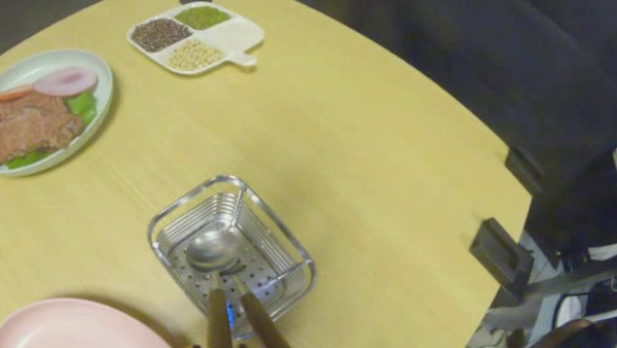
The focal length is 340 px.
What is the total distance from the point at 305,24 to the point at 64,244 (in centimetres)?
51.6

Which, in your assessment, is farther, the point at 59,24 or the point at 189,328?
the point at 59,24

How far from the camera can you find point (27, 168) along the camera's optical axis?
0.801 feet

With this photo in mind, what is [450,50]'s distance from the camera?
0.65 meters

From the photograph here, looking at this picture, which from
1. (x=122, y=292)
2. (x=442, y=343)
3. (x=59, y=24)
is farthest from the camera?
(x=59, y=24)

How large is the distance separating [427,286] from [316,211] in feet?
0.51

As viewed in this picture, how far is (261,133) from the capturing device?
37.5cm

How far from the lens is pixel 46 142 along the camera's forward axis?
0.26 meters

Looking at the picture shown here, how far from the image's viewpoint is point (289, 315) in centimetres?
27.9

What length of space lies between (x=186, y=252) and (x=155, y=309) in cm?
6.6

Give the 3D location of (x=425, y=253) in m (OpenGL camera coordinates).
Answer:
(0.136, -0.096, -0.356)

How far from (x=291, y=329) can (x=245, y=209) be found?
13.2 centimetres

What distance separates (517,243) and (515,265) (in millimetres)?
64

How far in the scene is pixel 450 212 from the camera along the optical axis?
1.301 ft

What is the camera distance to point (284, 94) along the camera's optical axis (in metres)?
0.42

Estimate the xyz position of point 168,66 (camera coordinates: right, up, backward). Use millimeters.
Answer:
(-162, 158, -370)

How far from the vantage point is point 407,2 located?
65.8 cm

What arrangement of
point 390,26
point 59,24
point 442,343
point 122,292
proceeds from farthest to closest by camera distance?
point 390,26 > point 59,24 > point 442,343 > point 122,292

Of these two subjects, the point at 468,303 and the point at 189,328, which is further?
the point at 468,303

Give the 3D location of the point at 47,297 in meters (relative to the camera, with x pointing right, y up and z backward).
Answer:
(-0.230, -0.122, -0.215)

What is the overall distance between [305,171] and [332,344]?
204 mm

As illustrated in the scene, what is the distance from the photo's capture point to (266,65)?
1.440 ft

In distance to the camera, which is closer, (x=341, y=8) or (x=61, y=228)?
(x=61, y=228)
